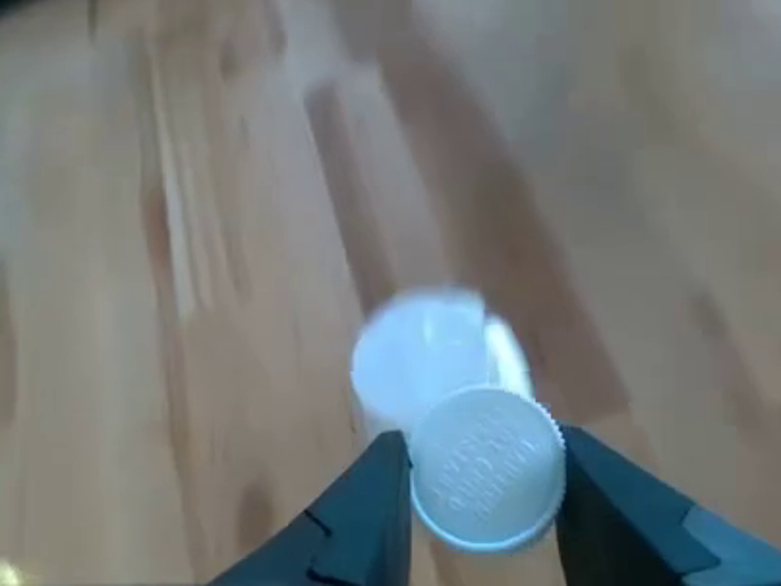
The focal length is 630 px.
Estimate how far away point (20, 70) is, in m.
0.43
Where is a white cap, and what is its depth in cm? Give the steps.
Position in the image: (486, 447)
Edge pixels: (487, 387), (487, 552)
Span in the image = 552 - 387 = 165 px
Actual span: about 2.5 cm
Distance from the camera = focal length * actual span / span in the image = 630 * 2.5 / 165 = 9.5 cm
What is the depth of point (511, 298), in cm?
25.9
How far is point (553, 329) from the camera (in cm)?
24.9
